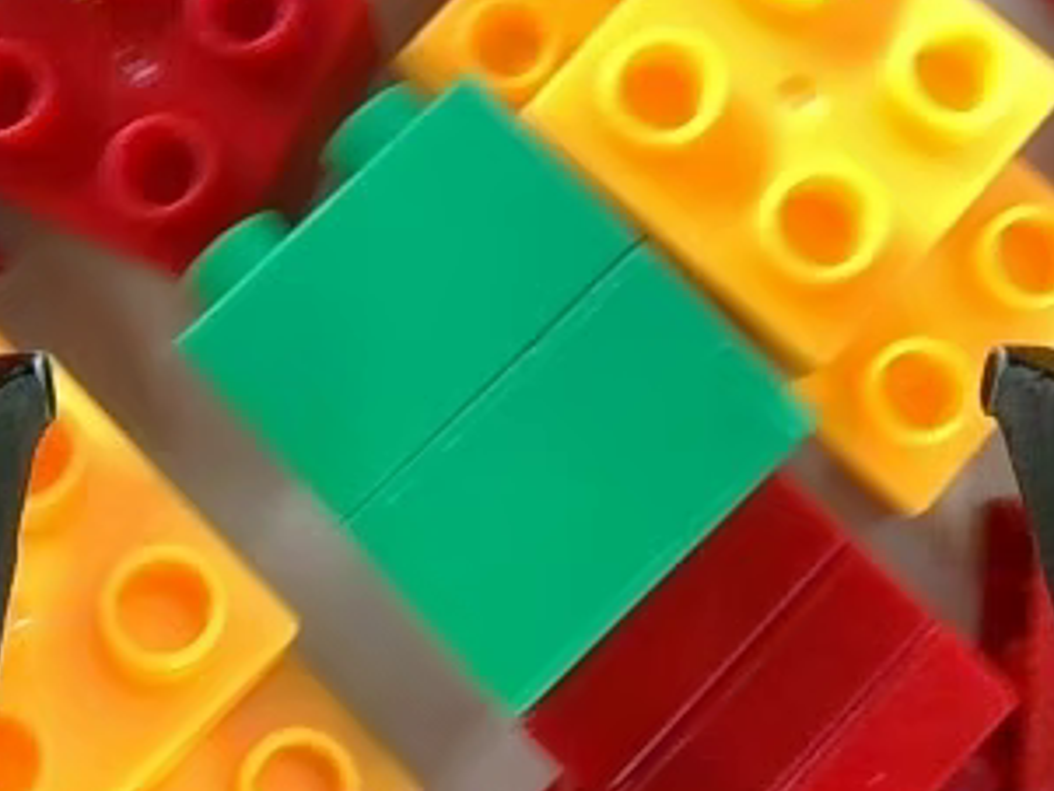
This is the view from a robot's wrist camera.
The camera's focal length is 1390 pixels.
From one end to the other, the green block at (625, 439) is roughly three centimetres.
To fit around the green block at (625, 439), the fingers should spread two centimetres.
